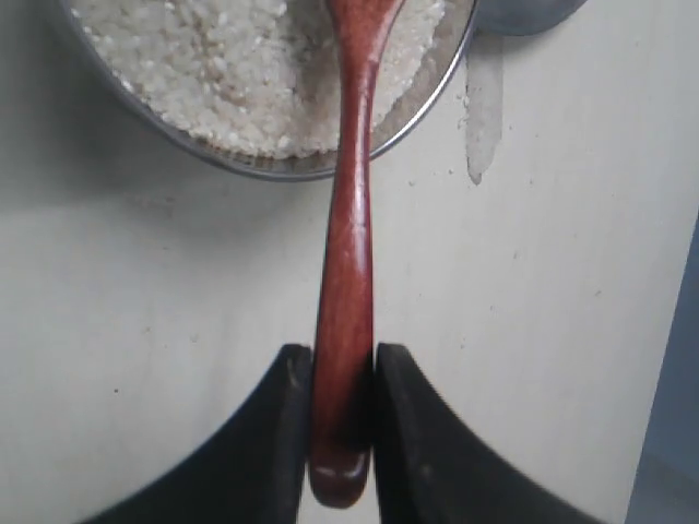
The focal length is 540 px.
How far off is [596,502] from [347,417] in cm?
63.7

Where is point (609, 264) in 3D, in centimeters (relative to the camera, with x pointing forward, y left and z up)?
(45.6, -22.0, -2.1)

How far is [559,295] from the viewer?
41.8 cm

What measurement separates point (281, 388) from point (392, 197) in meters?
0.19

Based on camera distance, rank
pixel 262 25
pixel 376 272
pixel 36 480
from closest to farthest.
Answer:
1. pixel 262 25
2. pixel 36 480
3. pixel 376 272

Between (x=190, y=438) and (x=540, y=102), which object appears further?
(x=540, y=102)

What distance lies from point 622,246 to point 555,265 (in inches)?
3.93

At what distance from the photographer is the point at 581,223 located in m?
0.41

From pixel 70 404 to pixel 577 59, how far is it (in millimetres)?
333

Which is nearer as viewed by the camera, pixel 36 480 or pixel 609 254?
pixel 36 480

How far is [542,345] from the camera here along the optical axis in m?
0.42

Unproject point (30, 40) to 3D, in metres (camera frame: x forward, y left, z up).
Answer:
(0.164, 0.096, 0.060)

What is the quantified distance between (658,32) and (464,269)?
9.14 inches

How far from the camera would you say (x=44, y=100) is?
0.562 ft

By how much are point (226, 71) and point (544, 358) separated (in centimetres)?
37.4

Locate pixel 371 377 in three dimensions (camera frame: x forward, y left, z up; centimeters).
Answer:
(10.8, -0.5, -2.8)

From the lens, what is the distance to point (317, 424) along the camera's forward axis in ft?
0.34

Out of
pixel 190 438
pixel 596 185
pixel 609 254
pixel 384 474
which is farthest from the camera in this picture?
pixel 609 254

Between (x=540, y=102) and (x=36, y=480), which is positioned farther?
(x=540, y=102)

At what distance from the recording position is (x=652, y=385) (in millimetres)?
614

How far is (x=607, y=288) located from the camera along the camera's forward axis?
0.47m

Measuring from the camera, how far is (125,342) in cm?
21.1

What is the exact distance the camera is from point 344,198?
0.385ft
